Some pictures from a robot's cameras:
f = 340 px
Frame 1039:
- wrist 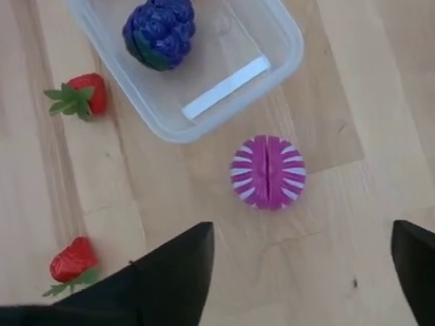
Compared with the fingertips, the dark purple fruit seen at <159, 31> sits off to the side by 8.9cm left.
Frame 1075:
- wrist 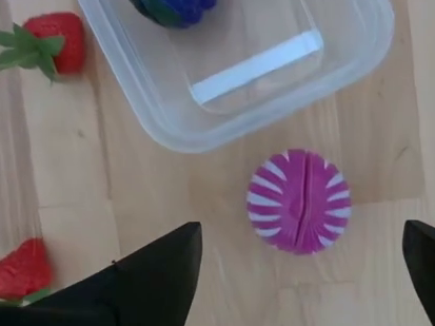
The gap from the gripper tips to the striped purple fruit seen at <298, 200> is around 5.3cm.
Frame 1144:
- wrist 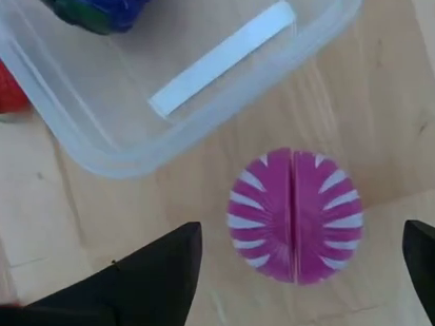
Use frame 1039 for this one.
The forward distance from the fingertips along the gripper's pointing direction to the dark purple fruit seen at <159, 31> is 16.5cm.
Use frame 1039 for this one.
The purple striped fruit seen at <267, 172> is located 12.6cm from the end effector's fingertips.
